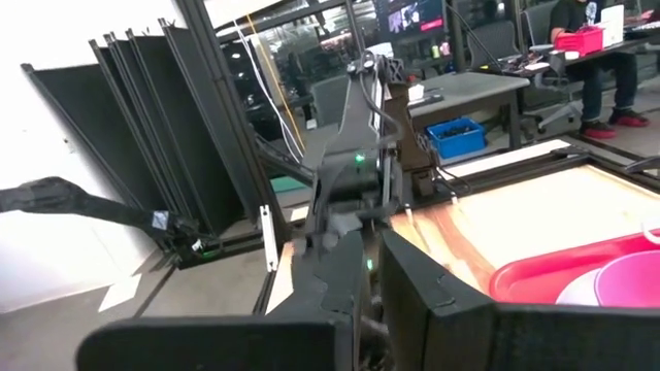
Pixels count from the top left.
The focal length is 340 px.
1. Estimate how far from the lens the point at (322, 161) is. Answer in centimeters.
approximately 34.2 cm
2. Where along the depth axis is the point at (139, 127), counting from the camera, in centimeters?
approximately 312.8 cm
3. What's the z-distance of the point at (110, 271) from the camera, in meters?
approximately 3.336 m
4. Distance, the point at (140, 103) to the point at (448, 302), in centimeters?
approximately 355.5 cm
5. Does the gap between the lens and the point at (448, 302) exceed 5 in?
no
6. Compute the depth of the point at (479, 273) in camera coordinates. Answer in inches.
approximately 21.7 in
